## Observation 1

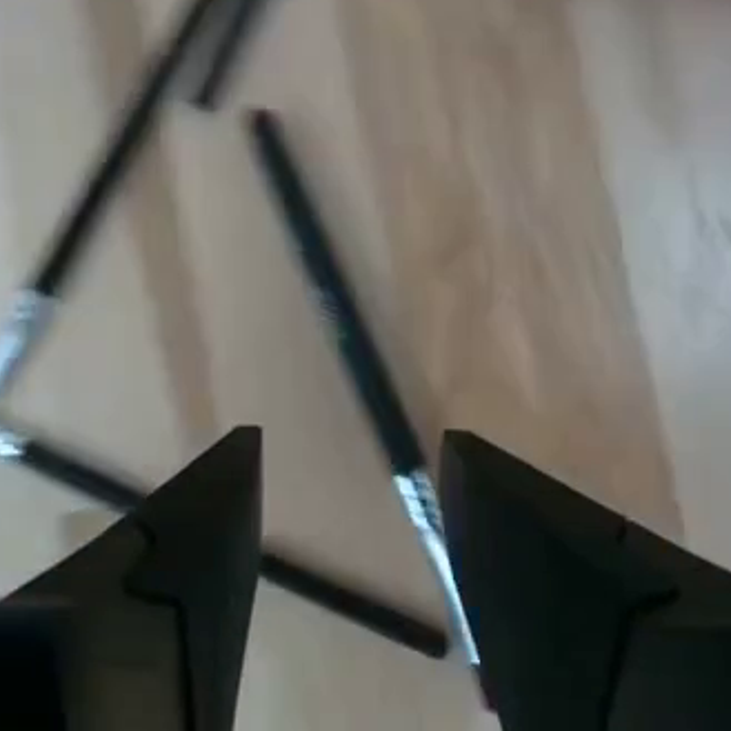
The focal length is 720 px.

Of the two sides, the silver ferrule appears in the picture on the left.
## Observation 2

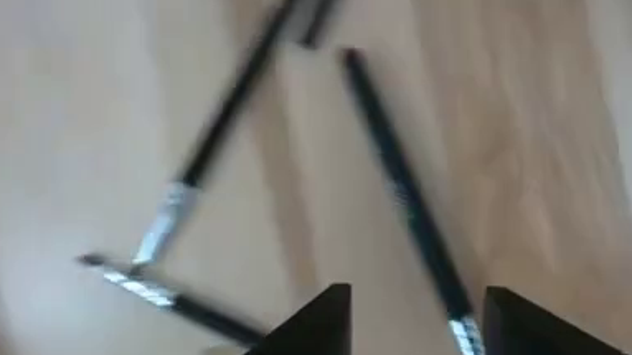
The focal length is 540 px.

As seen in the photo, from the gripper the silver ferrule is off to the left.
